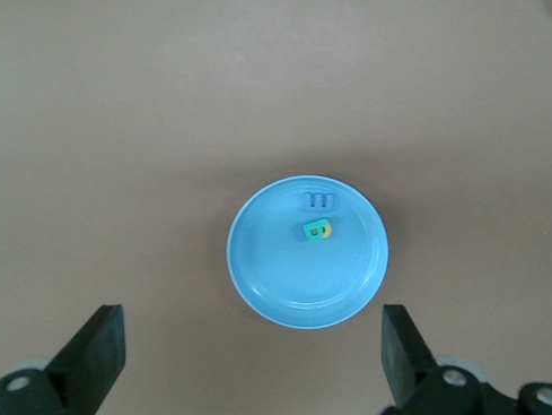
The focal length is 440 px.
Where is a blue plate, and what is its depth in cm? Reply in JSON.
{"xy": [307, 251], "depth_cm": 55.8}
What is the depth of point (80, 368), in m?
0.117
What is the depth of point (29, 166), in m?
0.557
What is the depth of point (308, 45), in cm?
53.0
